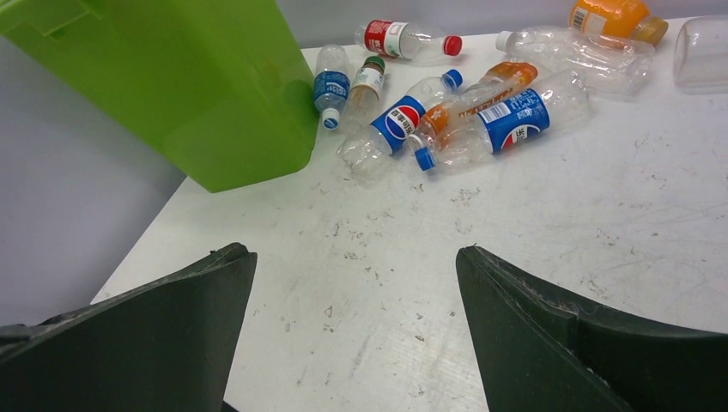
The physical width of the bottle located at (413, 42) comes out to 2.4 inches.
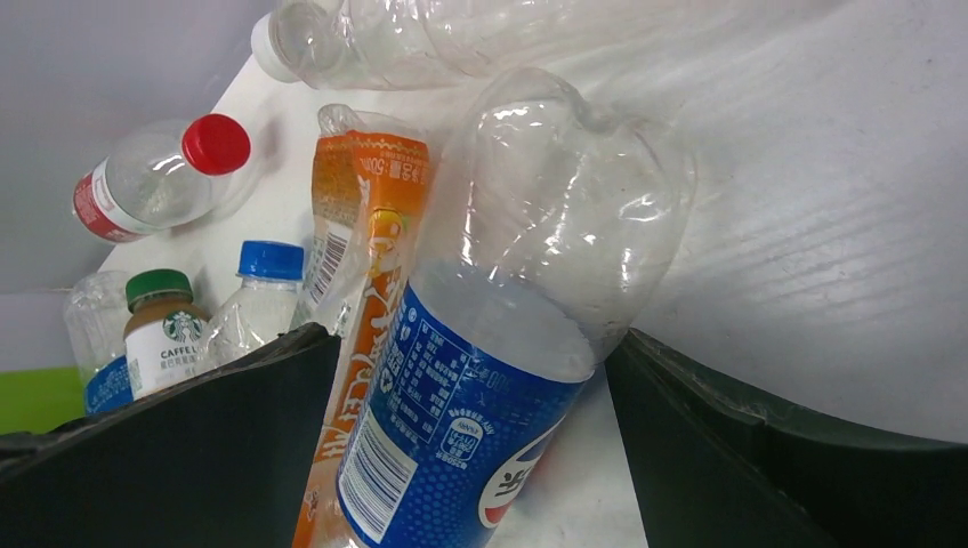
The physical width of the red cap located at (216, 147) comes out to 1.3 inches.
